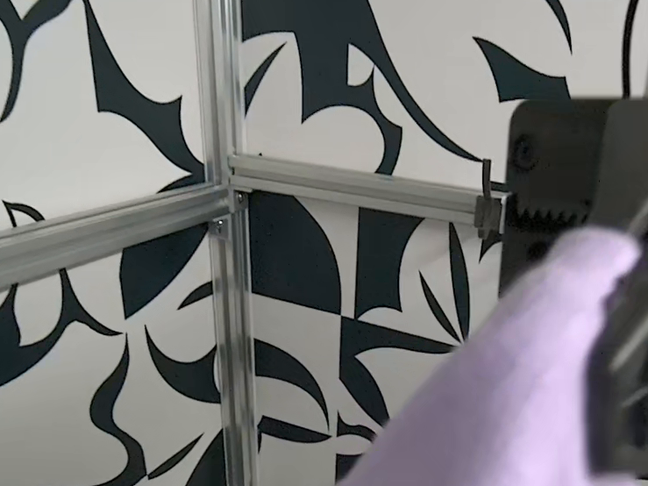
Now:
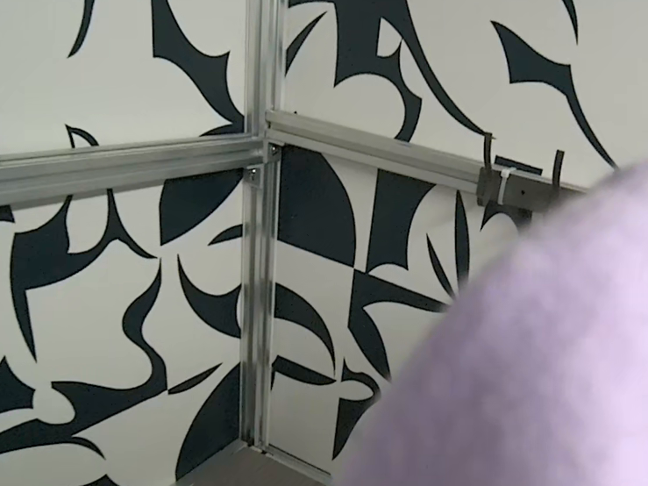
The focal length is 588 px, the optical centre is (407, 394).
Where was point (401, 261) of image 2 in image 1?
[393, 303]
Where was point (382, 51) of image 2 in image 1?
[353, 79]
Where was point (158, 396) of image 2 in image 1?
[137, 484]
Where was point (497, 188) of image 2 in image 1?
[496, 215]
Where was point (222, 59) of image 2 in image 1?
[174, 105]
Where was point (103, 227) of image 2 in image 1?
[58, 310]
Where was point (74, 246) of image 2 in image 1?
[26, 337]
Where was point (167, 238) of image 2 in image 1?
[131, 310]
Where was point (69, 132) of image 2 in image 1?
[8, 209]
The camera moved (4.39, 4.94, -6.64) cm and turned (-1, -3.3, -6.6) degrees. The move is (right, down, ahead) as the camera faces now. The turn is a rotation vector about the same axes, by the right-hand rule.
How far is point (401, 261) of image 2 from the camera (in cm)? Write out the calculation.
Same point in image 1: (393, 303)
Lens distortion: small, but non-square pixels can throw off triangulation
Depth ≈ 77.1 cm
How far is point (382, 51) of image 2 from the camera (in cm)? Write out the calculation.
Same point in image 1: (353, 79)
Lens distortion: small, but non-square pixels can throw off triangulation
Depth ≈ 68.4 cm
